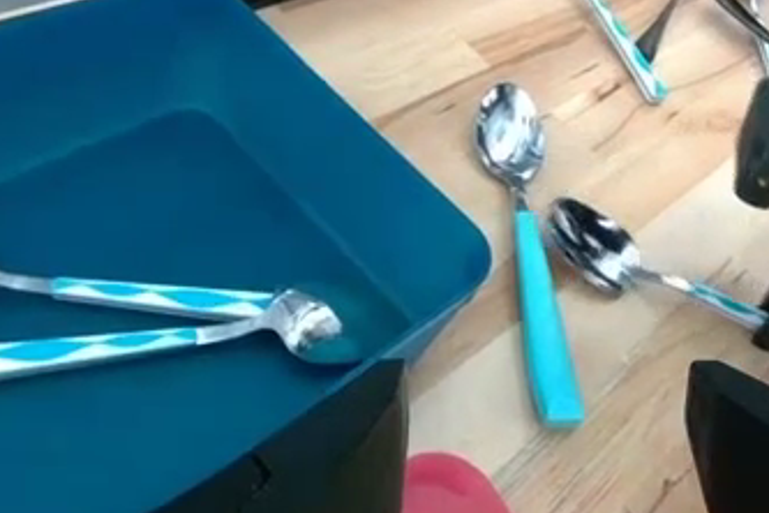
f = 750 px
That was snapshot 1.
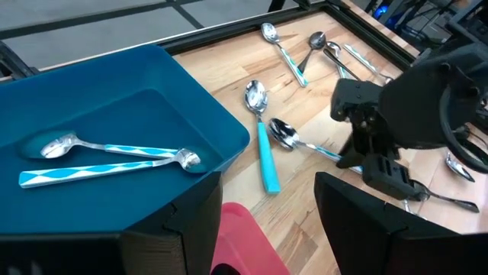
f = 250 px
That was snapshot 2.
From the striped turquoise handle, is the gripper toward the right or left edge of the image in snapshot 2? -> right
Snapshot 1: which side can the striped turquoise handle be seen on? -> left
